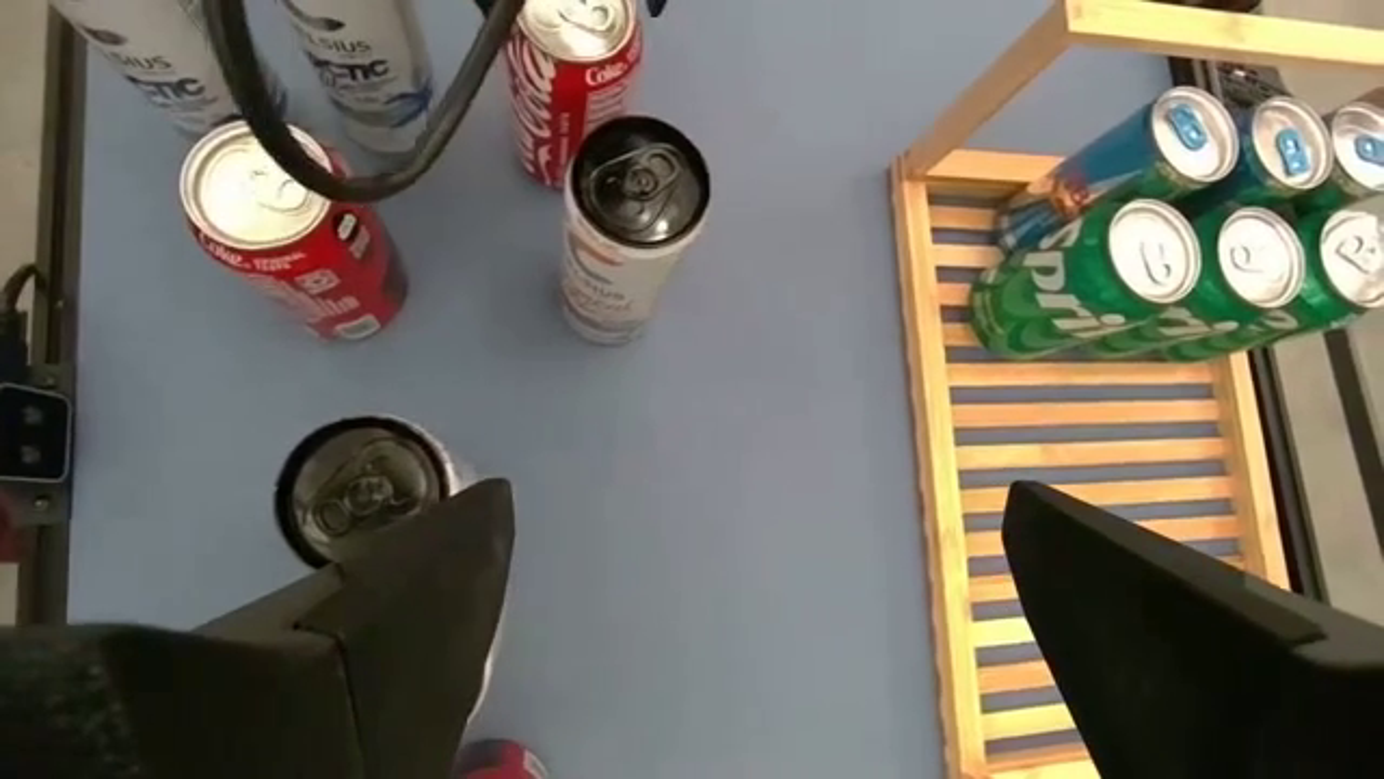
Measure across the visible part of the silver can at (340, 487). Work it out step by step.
Actual size ≈ 5.4 cm
Endpoints: (280, 524), (430, 434)
Apparent size = √((430 − 280)² + (524 − 434)²) = 175 px
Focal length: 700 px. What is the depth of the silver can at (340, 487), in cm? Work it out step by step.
Depth = focal length × actual size / apparent size = 700 × 5.4 / 175 = 21.6 cm
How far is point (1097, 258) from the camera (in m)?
0.345
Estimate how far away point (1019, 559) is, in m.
0.101
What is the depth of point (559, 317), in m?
0.405
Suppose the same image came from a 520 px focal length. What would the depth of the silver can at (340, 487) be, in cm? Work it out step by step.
Depth = focal length × actual size / apparent size = 520 × 5.4 / 175 = 16.0 cm
